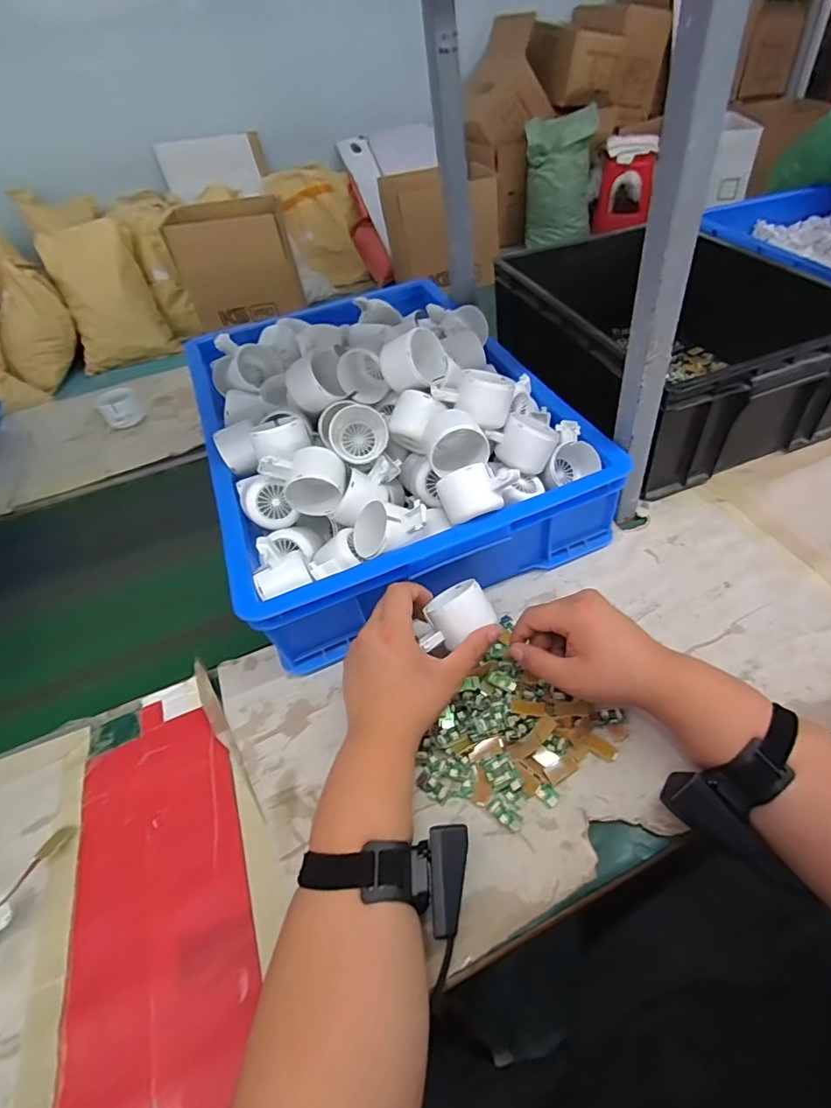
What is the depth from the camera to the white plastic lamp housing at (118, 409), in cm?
88.8
